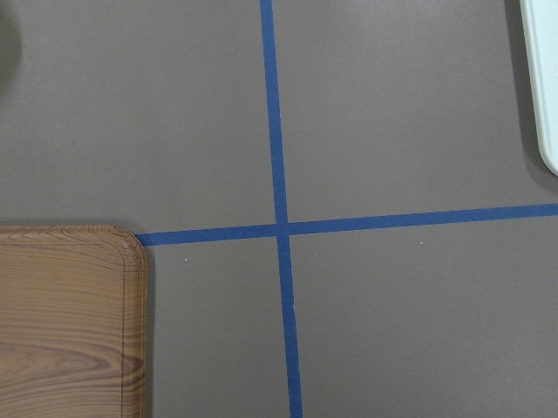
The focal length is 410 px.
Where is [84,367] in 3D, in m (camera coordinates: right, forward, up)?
(-0.147, 0.305, -0.118)

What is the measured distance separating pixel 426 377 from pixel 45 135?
36.2 cm

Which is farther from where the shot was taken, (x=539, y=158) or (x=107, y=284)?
(x=539, y=158)

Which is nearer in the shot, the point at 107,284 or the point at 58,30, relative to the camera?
the point at 107,284

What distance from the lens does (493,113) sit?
34.0 cm

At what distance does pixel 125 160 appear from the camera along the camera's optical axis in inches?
12.90

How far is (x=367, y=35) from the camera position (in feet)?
1.125

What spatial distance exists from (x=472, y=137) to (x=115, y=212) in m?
0.299

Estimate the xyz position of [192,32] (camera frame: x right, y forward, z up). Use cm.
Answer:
(-7.3, 33.8, 14.9)

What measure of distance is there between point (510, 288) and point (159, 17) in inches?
14.38

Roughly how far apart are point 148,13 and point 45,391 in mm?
310

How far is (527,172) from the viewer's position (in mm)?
337

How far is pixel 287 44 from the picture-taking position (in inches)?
13.38

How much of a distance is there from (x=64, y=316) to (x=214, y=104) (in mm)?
202

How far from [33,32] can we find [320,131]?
25.1 centimetres

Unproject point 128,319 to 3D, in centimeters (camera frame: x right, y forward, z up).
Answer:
(-11.5, 31.0, -8.3)

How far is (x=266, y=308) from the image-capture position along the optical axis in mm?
322

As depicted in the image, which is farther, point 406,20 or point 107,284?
point 406,20

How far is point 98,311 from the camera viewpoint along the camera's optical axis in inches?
12.12

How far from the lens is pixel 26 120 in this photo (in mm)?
327

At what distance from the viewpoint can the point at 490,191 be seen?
33.5cm
